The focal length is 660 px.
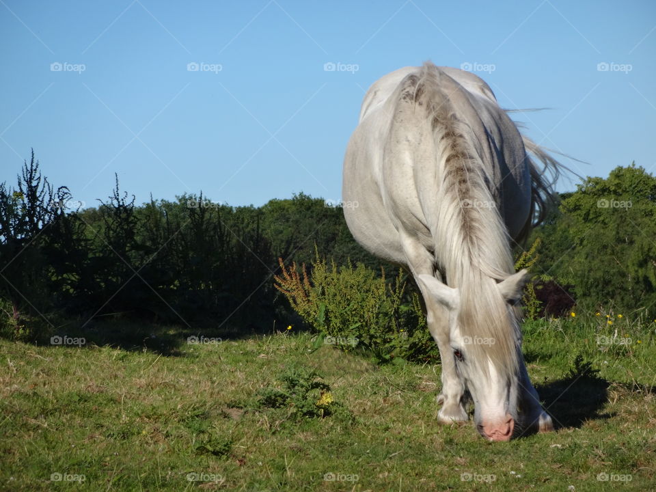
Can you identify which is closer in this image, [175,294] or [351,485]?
[351,485]

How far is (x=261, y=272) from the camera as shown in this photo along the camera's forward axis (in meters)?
9.78

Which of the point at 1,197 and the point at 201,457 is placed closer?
the point at 201,457

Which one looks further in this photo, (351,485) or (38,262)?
(38,262)

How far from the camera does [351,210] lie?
663cm

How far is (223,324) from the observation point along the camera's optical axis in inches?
351

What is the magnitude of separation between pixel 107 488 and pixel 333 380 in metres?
2.81

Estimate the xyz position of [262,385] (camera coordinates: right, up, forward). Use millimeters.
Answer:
(-529, -1133, 5391)

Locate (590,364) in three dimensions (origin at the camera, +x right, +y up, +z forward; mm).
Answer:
(2271, -1027, 5762)

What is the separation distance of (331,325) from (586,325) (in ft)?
11.2

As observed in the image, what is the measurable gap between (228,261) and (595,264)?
23766 millimetres

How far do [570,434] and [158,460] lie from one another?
2.60 meters

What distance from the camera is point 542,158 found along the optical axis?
6.60m

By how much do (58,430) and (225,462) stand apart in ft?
3.89

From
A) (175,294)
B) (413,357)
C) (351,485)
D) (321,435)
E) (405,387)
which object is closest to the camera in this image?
(351,485)

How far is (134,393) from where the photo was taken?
16.4 feet

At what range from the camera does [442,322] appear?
15.2 feet

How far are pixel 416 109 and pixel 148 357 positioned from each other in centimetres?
348

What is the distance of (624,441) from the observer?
402 centimetres

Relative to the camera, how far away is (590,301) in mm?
27391

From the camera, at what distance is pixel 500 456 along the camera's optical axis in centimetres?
386

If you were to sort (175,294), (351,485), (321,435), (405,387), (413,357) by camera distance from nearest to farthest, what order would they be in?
(351,485) < (321,435) < (405,387) < (413,357) < (175,294)

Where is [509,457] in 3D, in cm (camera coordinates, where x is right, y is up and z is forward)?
(105, -122, 383)
